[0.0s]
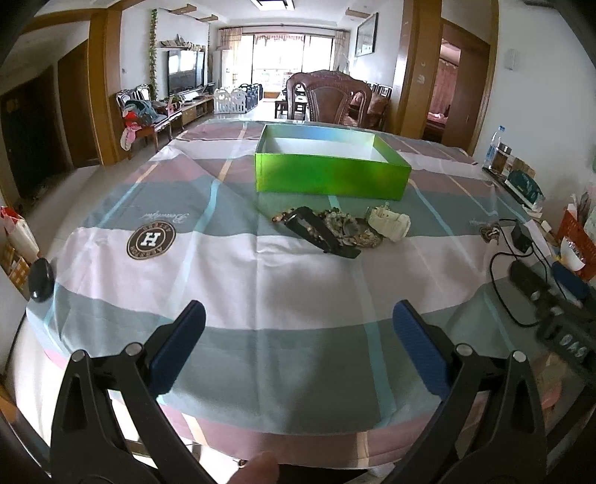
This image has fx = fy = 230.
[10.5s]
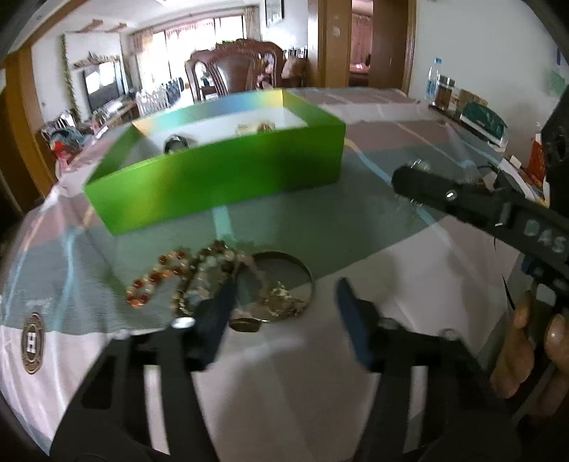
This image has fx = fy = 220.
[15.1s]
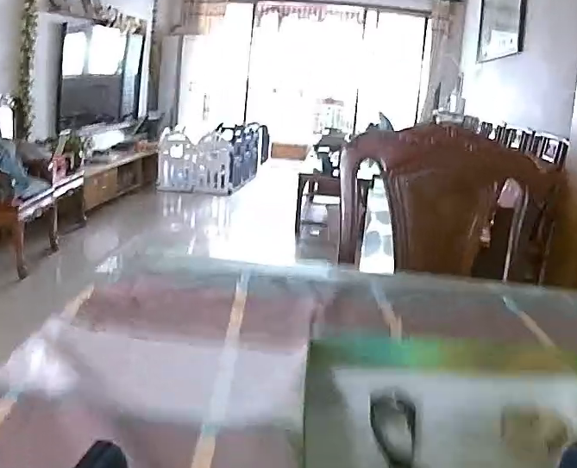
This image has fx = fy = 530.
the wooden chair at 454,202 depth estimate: 1096 millimetres.
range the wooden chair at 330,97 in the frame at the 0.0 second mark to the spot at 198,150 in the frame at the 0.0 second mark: 814 millimetres.
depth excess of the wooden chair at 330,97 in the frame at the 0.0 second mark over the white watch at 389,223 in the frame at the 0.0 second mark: 725 millimetres.
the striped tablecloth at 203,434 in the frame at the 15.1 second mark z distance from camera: 415 millimetres.
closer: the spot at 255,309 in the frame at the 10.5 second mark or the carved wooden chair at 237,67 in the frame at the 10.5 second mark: The spot at 255,309 in the frame at the 10.5 second mark.
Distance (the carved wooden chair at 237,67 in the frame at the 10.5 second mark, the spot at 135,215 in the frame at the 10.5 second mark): 923 millimetres.
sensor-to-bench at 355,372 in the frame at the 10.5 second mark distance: 111 millimetres.
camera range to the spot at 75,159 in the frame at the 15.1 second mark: 3745 millimetres.
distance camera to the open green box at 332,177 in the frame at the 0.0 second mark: 373 millimetres.
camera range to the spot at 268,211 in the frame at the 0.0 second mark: 348 millimetres.
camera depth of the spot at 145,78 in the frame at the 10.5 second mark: 3680 millimetres.
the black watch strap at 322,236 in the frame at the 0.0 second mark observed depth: 282 millimetres.
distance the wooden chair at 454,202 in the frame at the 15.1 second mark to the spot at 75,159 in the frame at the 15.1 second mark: 3331 millimetres.
